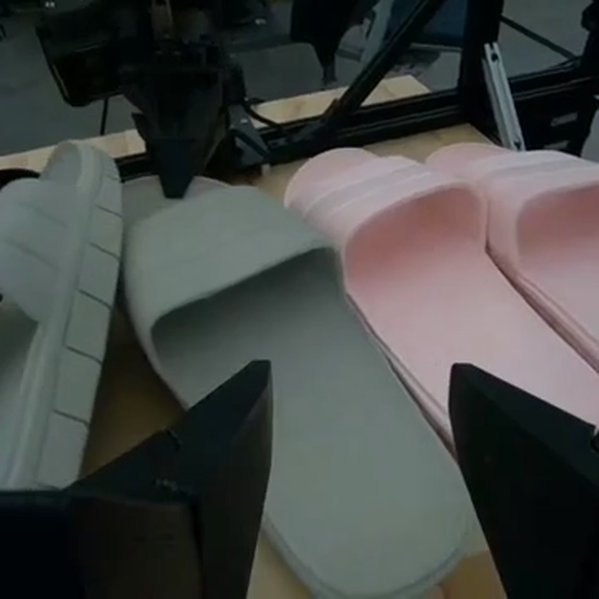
Input: what's the forward distance to the flat grey slide at [195, 215] from the fingertips along the gripper's axis
Output: ~8.4 inches
Input: Which way is the flat grey slide at [195, 215] from the fingertips, left or right, and how far?
Output: 3.2 inches to the left
